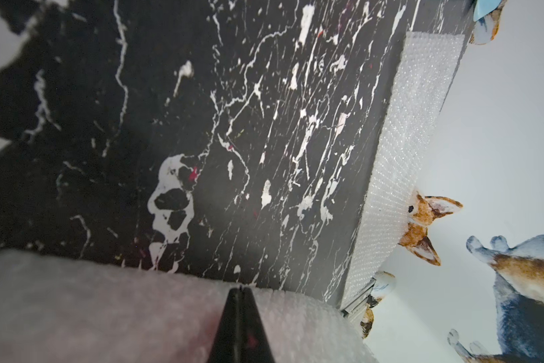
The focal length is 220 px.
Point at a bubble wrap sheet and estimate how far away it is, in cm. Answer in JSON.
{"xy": [431, 55], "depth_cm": 28.8}
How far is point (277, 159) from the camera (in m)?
0.152
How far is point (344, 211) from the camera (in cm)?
26.9
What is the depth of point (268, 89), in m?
0.127
